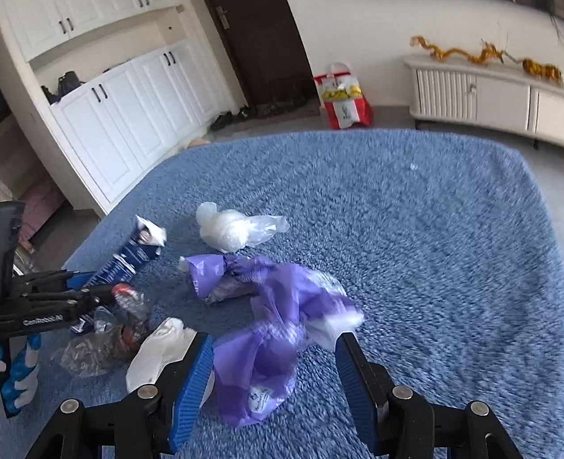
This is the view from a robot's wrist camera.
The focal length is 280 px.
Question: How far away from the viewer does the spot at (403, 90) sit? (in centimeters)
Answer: 133.0cm

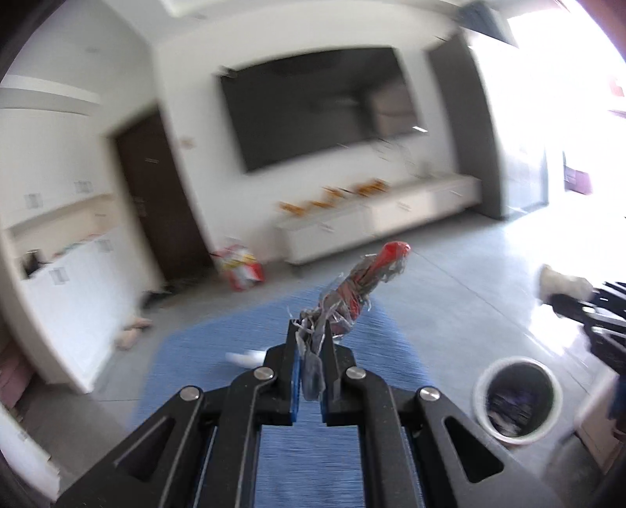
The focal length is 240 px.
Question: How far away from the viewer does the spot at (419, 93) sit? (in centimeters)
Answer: 160.3cm

